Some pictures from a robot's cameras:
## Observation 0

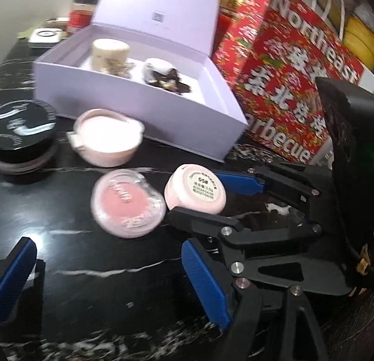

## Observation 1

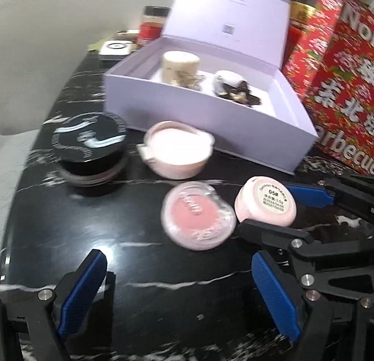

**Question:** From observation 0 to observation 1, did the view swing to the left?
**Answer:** Yes.

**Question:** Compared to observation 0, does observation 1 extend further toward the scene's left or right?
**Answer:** Left.

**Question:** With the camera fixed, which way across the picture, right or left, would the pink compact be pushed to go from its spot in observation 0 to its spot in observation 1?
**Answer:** Right.

